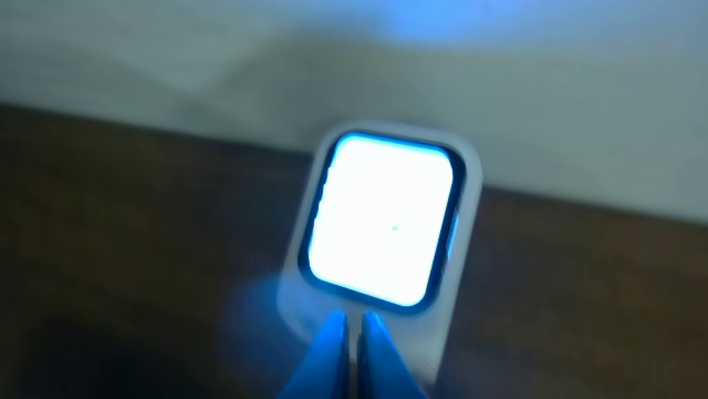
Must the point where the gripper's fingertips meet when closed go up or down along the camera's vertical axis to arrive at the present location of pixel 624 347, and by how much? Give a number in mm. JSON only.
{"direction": "down", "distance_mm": 49}

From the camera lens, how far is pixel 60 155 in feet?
1.204

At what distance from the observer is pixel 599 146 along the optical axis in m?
0.211

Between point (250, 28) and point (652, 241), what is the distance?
0.287 meters

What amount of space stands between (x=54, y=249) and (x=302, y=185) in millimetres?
224

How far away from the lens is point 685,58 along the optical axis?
0.156 metres

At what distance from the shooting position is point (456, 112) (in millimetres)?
227

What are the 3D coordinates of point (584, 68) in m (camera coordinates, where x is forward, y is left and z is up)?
(0.174, -0.115, 0.064)

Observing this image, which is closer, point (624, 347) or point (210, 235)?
point (624, 347)

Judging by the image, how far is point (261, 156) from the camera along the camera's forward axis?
0.316 m

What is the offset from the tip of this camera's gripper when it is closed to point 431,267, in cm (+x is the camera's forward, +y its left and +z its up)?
(7.4, -3.8, 0.2)

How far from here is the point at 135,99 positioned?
1.146ft

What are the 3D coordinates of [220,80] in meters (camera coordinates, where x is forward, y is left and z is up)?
(0.283, 0.103, 0.093)

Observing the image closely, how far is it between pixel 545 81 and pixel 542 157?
0.063 metres

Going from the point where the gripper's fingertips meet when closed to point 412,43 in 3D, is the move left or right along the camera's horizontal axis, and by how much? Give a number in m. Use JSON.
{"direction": "right", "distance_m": 0.034}

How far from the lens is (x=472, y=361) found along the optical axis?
20.9cm

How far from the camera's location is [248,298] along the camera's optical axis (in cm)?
25.3

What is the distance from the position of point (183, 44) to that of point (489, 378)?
301 millimetres

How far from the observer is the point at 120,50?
0.295 m

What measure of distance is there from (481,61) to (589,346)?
0.171m

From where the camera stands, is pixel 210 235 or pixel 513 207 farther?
pixel 210 235

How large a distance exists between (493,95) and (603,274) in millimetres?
130

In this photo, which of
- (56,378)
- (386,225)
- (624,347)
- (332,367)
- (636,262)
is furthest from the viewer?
(56,378)

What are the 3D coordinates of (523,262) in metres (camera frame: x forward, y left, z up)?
(0.232, -0.112, -0.042)

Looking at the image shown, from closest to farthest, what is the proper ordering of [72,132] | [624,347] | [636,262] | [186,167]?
[624,347], [636,262], [186,167], [72,132]

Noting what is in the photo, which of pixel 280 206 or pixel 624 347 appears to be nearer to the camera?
pixel 624 347

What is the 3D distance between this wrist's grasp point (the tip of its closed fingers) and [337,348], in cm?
2.4
